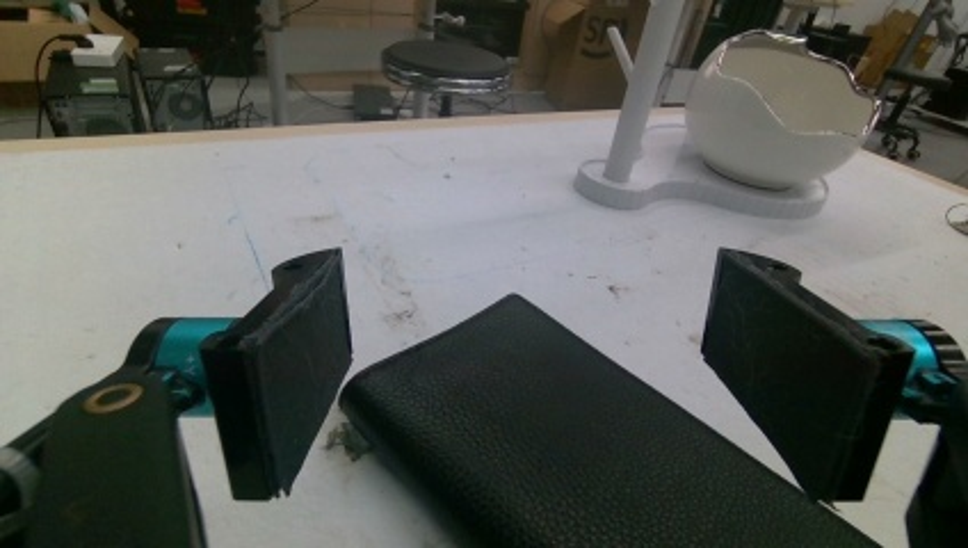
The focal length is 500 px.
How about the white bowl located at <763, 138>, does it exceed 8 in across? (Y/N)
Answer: N.
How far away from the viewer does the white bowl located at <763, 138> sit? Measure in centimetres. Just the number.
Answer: 36.1
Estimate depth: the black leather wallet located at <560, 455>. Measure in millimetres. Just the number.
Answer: 163
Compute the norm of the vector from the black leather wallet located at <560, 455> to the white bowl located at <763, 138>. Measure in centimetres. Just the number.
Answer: 31.1
